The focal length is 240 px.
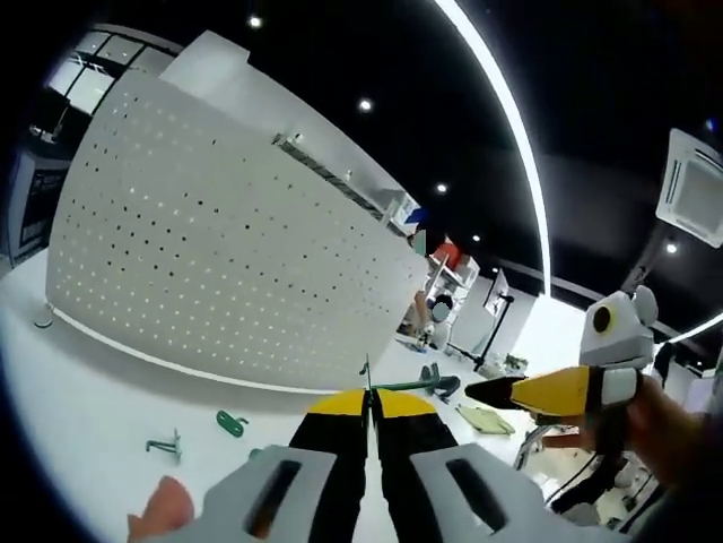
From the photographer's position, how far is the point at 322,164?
2.151m

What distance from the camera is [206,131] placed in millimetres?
211

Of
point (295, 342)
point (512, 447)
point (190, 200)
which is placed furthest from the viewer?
point (512, 447)

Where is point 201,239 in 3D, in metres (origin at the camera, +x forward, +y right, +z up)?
(0.257, -0.219, 0.050)

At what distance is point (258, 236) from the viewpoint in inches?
12.07

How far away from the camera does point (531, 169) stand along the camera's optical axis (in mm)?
1618

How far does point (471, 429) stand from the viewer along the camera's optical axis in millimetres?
599

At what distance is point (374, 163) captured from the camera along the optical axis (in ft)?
10.441

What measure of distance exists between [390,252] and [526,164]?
2028 mm

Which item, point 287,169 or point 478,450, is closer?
point 478,450

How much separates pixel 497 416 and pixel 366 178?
3.159m

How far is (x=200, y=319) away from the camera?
0.930 ft

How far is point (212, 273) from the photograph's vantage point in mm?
280

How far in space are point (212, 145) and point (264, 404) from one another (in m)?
0.403

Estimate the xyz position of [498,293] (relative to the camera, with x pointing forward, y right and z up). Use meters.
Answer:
(1.948, 1.197, -0.149)

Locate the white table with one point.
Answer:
(90, 430)

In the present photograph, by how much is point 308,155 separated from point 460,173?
6.818 ft

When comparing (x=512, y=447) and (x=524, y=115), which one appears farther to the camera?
(x=524, y=115)
